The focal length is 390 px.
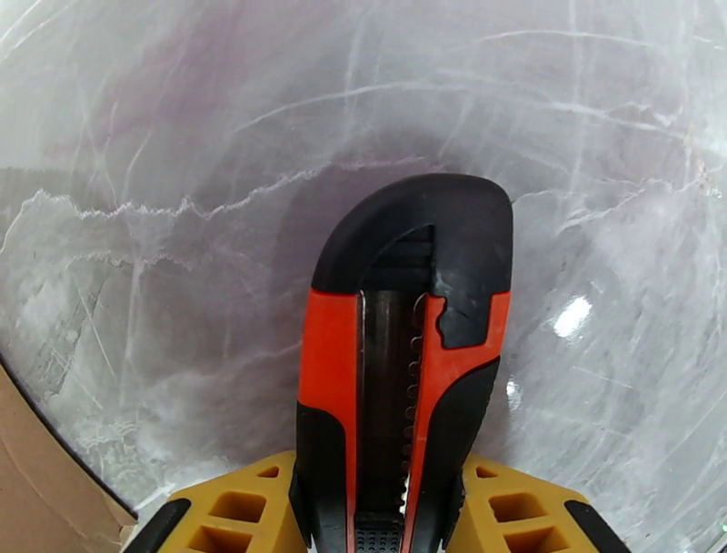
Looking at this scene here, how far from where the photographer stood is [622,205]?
7.8 cm

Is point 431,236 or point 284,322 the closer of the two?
point 431,236

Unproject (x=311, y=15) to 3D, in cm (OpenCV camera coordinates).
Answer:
(-1.5, -6.0, 7.1)

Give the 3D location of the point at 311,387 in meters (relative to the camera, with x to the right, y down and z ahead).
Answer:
(-0.012, 0.020, 0.067)

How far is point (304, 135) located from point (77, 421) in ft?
0.404

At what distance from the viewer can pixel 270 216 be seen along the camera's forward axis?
3.17 inches

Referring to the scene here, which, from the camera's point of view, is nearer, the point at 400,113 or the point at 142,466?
the point at 400,113

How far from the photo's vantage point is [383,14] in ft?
0.233

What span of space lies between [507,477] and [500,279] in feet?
0.148

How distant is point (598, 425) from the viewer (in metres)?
0.089

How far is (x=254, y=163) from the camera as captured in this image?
78 mm

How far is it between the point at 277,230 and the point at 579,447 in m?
0.100

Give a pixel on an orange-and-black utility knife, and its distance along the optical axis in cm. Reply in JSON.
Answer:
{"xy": [404, 345], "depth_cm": 6.8}

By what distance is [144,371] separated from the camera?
0.089m

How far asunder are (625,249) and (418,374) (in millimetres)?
60

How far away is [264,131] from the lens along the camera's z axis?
77 mm

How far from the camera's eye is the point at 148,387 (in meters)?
0.090
